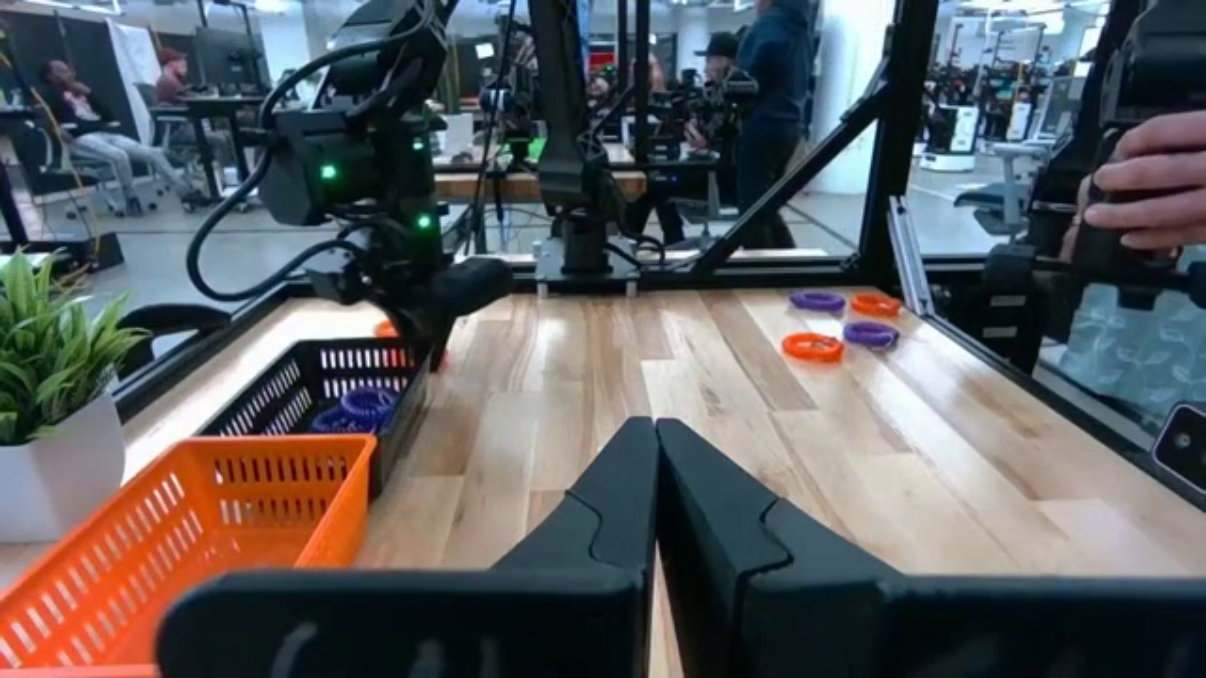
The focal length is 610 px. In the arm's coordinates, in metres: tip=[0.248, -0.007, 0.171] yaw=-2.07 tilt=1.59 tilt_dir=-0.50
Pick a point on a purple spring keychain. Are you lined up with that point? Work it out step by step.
Purple spring keychain: pixel (368, 400)
Where the gripper would land if lowered straight down: below the picture
Gap right in the picture ≈ -0.197 m
Gap up in the picture ≈ 0.331 m
Picture right, in the arm's axes = (cos(yaw), sin(yaw)) = (cos(-2.07), sin(-2.07)) = (-0.479, -0.878)
Picture up, in the arm's axes = (-sin(yaw), cos(yaw)) = (0.878, -0.479)
Move = gap right × picture right + gap up × picture up = -0.197 × (-0.479, -0.878) + 0.331 × (0.878, -0.479) = (0.385, 0.014) m
Goal = tip + move = (0.248, -0.007) + (0.385, 0.014) = (0.633, 0.007) m
Distance to move = √(0.385² + 0.014²) = 0.385 m
Lined up (within 0.02 m)? 0.385 ≥ 0.02, so no
